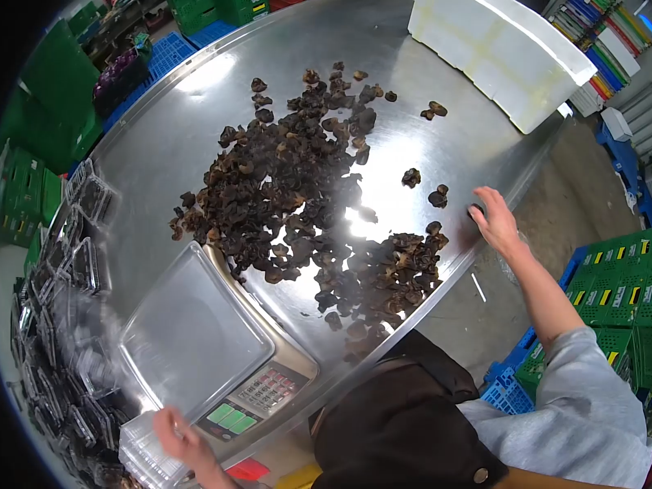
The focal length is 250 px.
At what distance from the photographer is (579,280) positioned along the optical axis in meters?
1.212

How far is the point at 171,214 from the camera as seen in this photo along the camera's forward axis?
545 millimetres

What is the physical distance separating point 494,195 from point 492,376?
1.440 m

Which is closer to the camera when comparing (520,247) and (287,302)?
(520,247)

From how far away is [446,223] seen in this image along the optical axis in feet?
1.705

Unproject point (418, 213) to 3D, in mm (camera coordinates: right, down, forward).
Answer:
(202, -70, 523)

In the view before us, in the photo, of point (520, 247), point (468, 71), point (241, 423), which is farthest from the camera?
point (468, 71)

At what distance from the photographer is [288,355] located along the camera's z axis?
41.4cm

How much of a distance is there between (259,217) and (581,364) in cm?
57.7

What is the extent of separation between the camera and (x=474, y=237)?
20.91 inches

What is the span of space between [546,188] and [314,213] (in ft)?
8.116

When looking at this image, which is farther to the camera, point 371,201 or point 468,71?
point 468,71

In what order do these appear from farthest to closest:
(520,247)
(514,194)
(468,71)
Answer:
(468,71) → (514,194) → (520,247)

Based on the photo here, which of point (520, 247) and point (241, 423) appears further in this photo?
point (241, 423)

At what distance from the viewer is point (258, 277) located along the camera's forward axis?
521 mm

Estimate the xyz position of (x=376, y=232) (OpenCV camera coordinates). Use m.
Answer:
(0.103, -0.026, 0.508)

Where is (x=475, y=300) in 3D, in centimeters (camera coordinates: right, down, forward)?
(92.4, 35.3, 134.6)

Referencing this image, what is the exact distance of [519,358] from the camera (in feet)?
3.886

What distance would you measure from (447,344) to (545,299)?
126.2cm

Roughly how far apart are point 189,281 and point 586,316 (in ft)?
6.278

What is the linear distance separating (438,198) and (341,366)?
0.426 meters

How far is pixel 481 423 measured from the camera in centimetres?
15.0

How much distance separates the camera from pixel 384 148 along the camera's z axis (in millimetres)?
557
